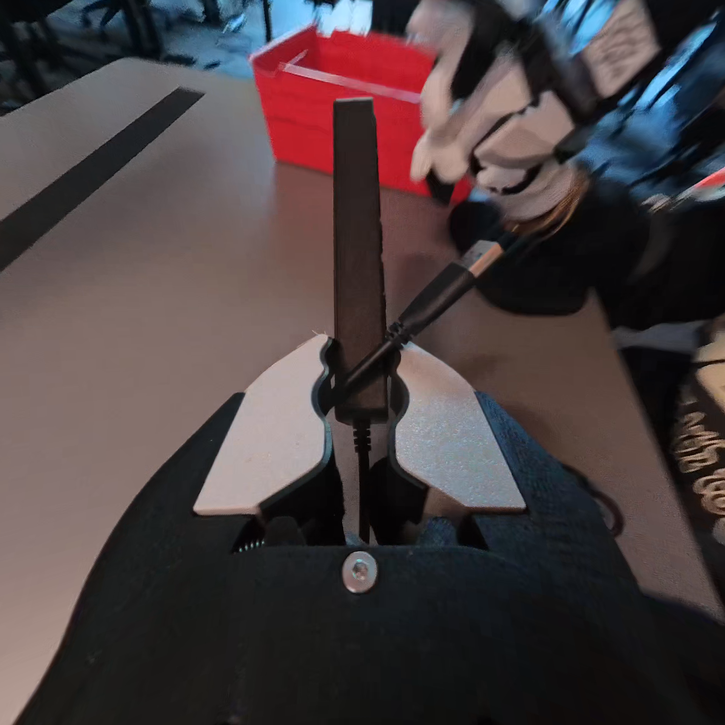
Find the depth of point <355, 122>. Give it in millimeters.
Approx. 160 mm
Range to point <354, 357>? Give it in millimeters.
Approx. 126 mm
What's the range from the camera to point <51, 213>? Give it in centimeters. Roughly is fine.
Approx. 31 cm
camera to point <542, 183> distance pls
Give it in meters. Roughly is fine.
Approx. 0.24 m
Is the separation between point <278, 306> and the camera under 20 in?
Yes
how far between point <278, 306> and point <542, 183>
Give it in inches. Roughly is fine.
Approx. 9 in
